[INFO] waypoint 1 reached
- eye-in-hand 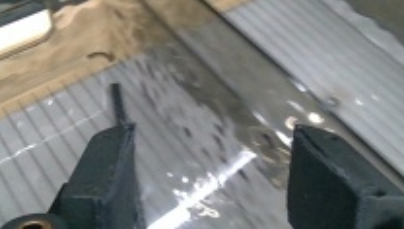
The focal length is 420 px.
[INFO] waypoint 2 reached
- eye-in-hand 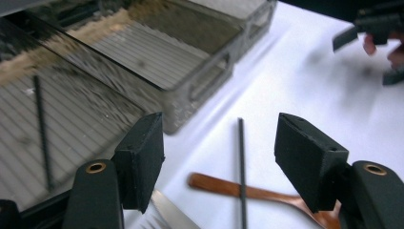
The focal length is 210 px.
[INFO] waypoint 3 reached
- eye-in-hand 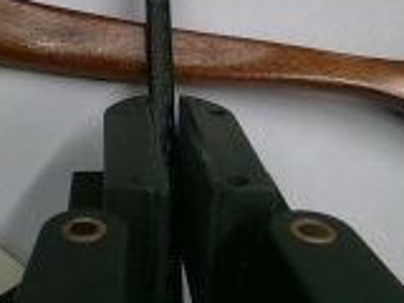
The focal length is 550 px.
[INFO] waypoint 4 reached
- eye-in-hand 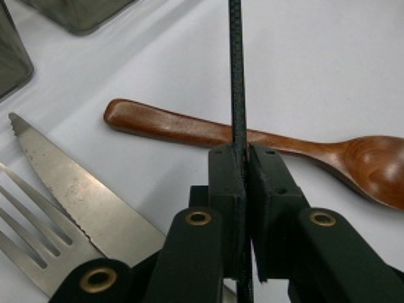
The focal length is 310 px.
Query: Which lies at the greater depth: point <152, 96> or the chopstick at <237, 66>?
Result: point <152, 96>
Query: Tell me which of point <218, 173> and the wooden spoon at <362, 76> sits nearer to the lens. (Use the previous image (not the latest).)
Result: point <218, 173>
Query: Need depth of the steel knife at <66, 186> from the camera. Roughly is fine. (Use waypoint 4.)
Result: 5 inches
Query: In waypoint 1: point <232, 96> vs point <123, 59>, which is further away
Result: point <123, 59>
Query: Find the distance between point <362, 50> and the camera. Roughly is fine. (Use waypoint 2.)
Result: 16 inches
